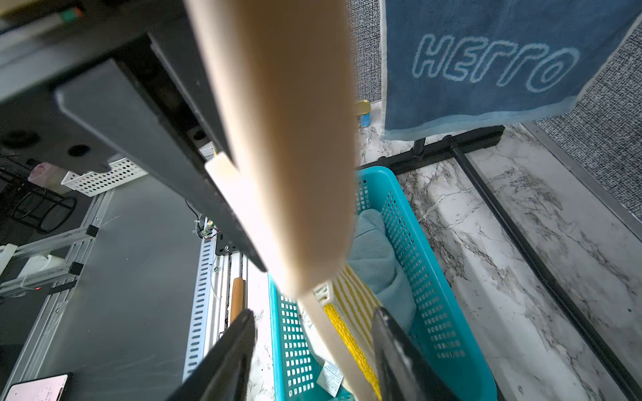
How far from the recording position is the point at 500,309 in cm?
37.0

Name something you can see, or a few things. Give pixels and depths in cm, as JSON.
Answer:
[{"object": "aqua towel", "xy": [375, 256], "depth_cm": 41.5}]

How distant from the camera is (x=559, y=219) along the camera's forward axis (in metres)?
0.415

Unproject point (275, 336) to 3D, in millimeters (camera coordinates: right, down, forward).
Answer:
(-55, 197, 333)

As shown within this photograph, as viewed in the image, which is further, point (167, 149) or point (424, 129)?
point (424, 129)

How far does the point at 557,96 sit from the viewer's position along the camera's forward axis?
10.15 inches

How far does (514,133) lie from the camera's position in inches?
20.65

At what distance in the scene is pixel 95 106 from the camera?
64 millimetres

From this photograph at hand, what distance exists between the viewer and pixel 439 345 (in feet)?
1.097

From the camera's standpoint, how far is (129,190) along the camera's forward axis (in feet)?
2.461

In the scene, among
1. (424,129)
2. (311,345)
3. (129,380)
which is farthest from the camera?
(129,380)

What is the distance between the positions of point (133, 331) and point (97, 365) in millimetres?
85

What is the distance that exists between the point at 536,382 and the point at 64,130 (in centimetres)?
54.1

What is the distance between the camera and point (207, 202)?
77 millimetres

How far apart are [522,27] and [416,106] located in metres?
0.118

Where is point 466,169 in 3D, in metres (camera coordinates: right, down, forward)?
(0.337, -0.050, 0.489)

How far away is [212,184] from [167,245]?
644mm

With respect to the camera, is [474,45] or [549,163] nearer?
[474,45]
